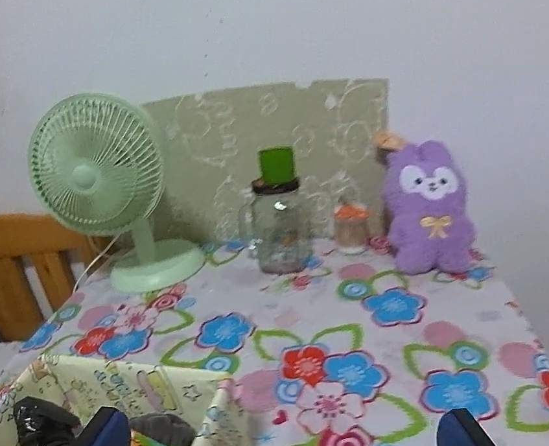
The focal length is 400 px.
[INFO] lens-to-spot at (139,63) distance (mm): 675
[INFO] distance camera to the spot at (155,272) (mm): 633
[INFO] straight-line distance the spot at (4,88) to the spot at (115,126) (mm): 491
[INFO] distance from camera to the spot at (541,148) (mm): 609
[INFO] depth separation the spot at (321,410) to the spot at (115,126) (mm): 147
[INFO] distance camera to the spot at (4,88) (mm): 717
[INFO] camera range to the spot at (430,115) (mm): 635
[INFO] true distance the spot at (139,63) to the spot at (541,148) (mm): 745
